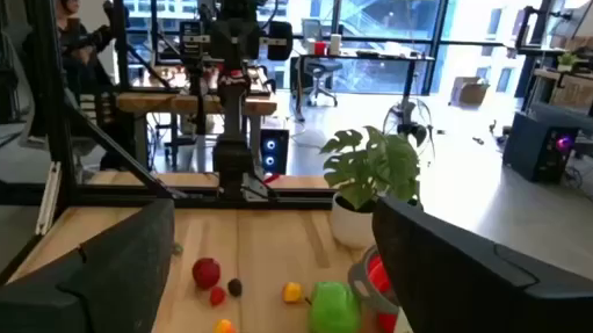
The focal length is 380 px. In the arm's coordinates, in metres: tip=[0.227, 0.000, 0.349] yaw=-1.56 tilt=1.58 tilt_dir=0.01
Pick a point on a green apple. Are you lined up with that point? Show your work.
Green apple: pixel (335, 308)
Where the gripper would land, going straight down: below the picture
Error right in the picture ~ 0.108 m
Error up in the picture ~ 0.302 m
Picture right, in the arm's axes = (cos(yaw), sin(yaw)) = (cos(-1.56), sin(-1.56)) = (0.011, -1.000)
Picture up, in the arm's axes = (-sin(yaw), cos(yaw)) = (1.000, 0.011)
Move = error right * picture right + error up * picture up = 0.108 * (0.011, -1.000) + 0.302 * (1.000, 0.011) = (0.303, -0.105) m
Target = tip + move = (0.227, 0.000) + (0.303, -0.105) = (0.530, -0.105) m
Length of the move = sqrt(0.303**2 + (-0.105)**2) = 0.321 m
Lined up (within 0.02 m)? 0.321 >= 0.02, so no
